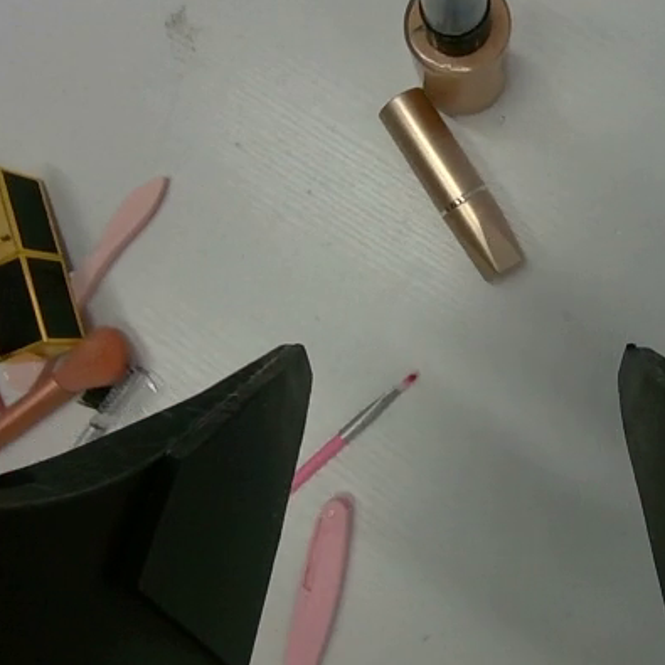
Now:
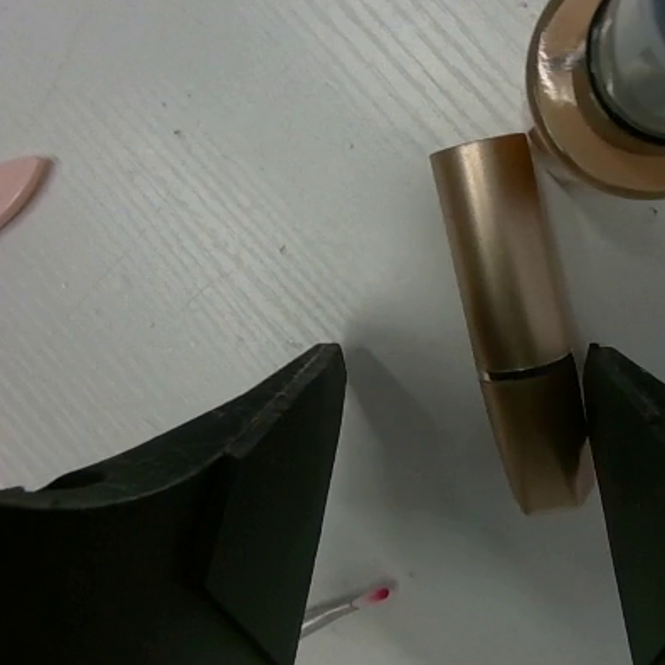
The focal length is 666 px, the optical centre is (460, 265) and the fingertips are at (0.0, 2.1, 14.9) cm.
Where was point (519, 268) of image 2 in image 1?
[441, 155]
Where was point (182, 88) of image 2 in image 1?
[235, 119]
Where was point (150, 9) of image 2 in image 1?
[210, 83]
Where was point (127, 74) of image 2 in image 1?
[203, 120]
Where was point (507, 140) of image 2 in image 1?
[413, 92]
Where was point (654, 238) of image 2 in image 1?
[508, 130]
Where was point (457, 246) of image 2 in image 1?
[409, 156]
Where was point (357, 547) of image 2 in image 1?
[388, 344]
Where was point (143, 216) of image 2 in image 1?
[226, 195]
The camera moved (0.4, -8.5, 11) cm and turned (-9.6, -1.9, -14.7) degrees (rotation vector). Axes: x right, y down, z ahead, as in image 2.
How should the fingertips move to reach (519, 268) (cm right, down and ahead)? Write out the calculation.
In image 1: (441, 155)
Lens distortion: small
Corrected for the turn = (441, 155) rotated by (9.6, 1.9, 14.7) degrees = (507, 39)
Shift in y = 39 - 268 = -229 px
Pixels from centre = 39 - 265 = -226 px
Depth = (focal length × move down - pixels from centre × move ahead) / shift = (666 × (-8.5) - (-226) × 11) / (-229) = (-5661 - (-2486)) / (-229) = -3175 / (-229) = 13.9 cm
Right of the camera = (x - centre x) × depth / focal length = (519 - 460) × 13.9 / 666 = 1.2 cm
Down from the camera = (y - centre y) × depth / focal length = (268 - 265) × 13.9 / 666 = 0.1 cm
Offset = (right, down, depth) - fingertips = (1.2, 0.1, 13.9) - (0.0, 2.1, 14.9) = (1.2, -2.0, -1.0) cm
Between the fingers? no
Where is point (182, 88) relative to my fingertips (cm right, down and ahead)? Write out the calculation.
In image 1: (235, 119)
Lens distortion: small
Corrected for the turn = (235, 119) rotated by (9.6, 1.9, 14.7) degrees = (308, -54)
Shift in y = -54 - 88 = -142 px
Pixels from centre = -54 - 265 = -319 px
Depth = (focal length × move down - pixels from centre × move ahead) / shift = (666 × (-8.5) - (-319) × 11) / (-142) = (-5661 - (-3509)) / (-142) = -2152 / (-142) = 15.2 cm
Right of the camera = (x - centre x) × depth / focal length = (182 - 460) × 15.2 / 666 = -6.3 cm
Down from the camera = (y - centre y) × depth / focal length = (88 - 265) × 15.2 / 666 = -4.0 cm
Offset = (right, down, depth) - fingertips = (-6.3, -4.0, 15.2) - (0.0, 2.1, 14.9) = (-6.3, -6.1, 0.3) cm
Between the fingers? no
